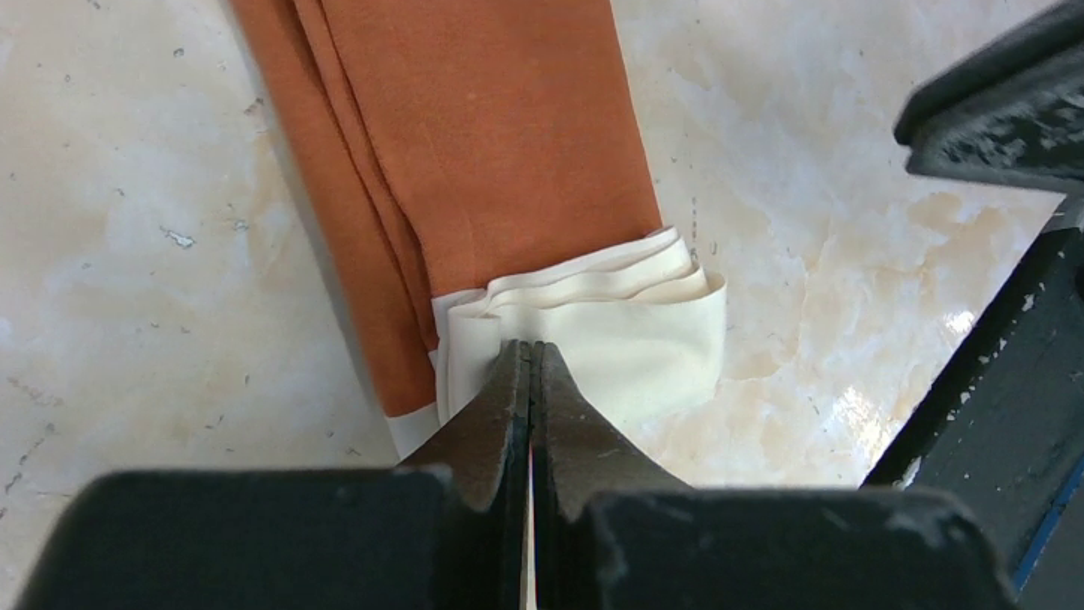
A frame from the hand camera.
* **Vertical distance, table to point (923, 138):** 7.5 cm
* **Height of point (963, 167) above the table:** 7.7 cm
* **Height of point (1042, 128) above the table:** 8.8 cm
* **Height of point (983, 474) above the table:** 0.0 cm
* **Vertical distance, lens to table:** 15.1 cm
